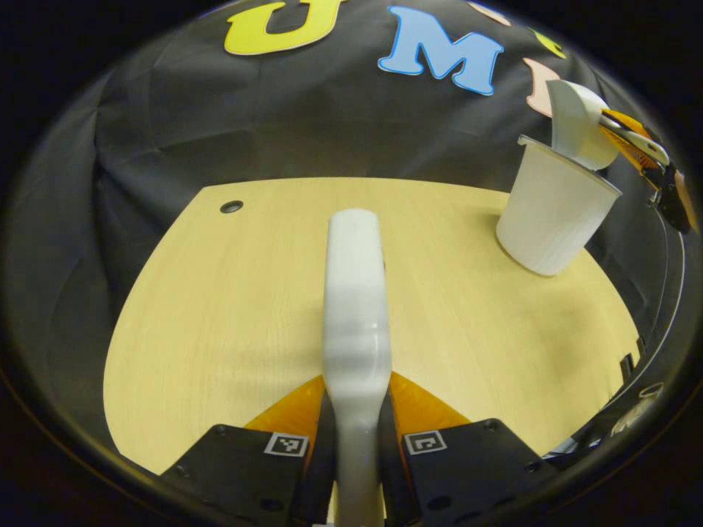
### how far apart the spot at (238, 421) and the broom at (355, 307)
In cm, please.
22.4

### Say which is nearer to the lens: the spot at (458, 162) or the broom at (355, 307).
broom at (355, 307)

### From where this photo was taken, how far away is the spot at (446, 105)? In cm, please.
47.1

